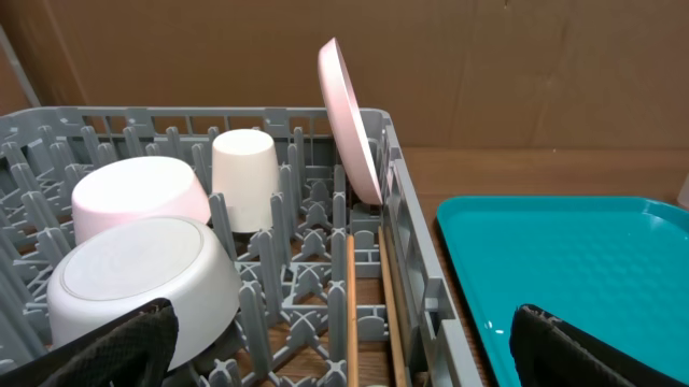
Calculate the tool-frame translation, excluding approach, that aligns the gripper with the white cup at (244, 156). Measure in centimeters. 9.0 centimeters to the left; 3.5 centimeters down
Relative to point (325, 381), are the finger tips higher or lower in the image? higher
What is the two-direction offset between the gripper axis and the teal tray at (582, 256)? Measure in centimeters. 24.9 centimeters to the right; 14.6 centimeters down
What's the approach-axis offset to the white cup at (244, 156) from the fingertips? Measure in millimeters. around 224 millimeters
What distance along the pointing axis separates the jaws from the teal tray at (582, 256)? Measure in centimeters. around 22.8 centimeters
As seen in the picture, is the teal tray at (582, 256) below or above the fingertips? above
